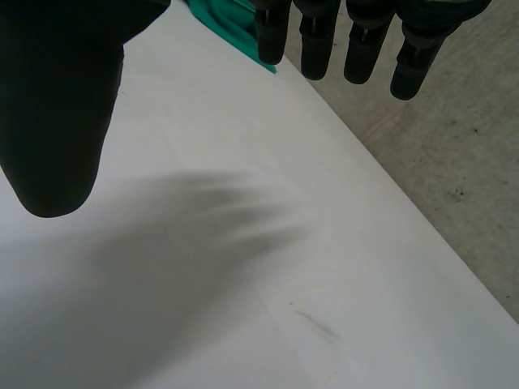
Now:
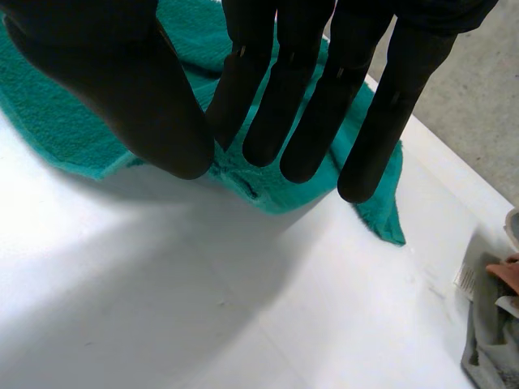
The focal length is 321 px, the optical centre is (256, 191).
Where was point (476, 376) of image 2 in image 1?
out of view
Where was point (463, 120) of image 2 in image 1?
[495, 256]
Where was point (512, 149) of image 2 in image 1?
out of view
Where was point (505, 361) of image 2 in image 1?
out of view
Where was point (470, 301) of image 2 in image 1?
out of view
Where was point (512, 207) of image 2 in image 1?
out of view
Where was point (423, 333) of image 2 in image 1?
out of view
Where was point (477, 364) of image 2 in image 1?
out of view
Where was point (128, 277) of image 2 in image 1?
out of view
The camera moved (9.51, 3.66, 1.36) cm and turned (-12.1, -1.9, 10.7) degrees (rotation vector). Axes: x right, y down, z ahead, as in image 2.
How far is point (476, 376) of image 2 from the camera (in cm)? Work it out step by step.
In image 1: out of view, so can't triangulate
Depth: about 21.7 cm
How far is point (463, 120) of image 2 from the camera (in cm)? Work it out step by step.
In image 1: (495, 256)
Lens distortion: small
With the camera's turn undone = (495, 256) rotated by (12.1, 1.9, -10.7) degrees = (512, 141)
Shift in x = 512 - 463 = 49 px
Pixels from centre = 512 - 256 = 256 px
Depth = (focal length * move right - pixels from centre * move ahead) / shift = (321 * 9.51 - 256 * 1.36) / 49 = (3052.71 - 348.16) / 49 = 2704.55 / 49 = 55.2 cm
